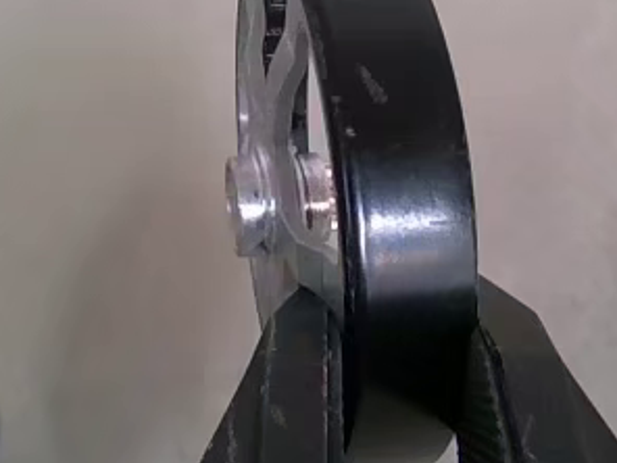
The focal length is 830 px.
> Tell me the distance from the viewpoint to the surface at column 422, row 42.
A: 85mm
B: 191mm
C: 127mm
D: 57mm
A: 85mm
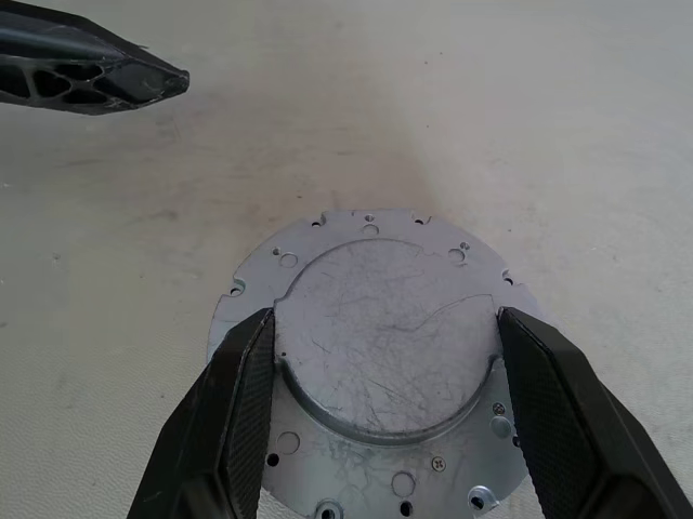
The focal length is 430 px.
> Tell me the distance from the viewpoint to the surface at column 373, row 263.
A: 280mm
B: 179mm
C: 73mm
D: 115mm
D: 115mm
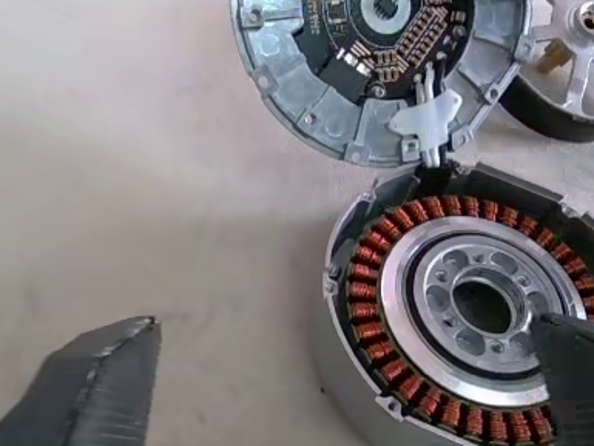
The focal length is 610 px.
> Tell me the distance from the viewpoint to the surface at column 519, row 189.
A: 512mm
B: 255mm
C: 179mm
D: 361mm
C: 179mm
